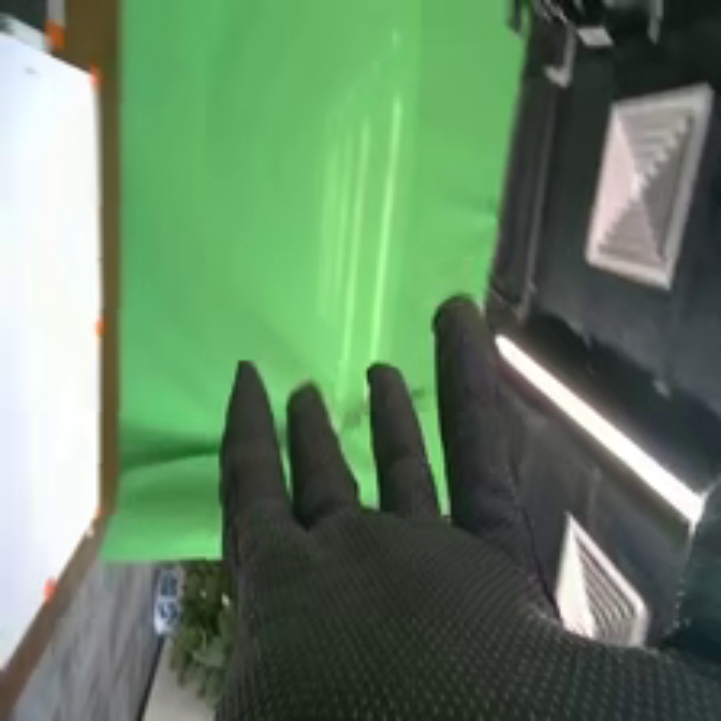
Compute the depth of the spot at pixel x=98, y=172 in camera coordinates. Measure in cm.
42.2cm
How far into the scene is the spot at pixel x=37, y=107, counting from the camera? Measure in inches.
12.4in
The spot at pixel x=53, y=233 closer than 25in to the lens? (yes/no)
Yes
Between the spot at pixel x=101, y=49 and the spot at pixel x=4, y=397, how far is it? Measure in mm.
245mm
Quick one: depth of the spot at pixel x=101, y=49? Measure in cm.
41.4cm
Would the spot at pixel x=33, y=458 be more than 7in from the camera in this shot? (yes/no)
Yes
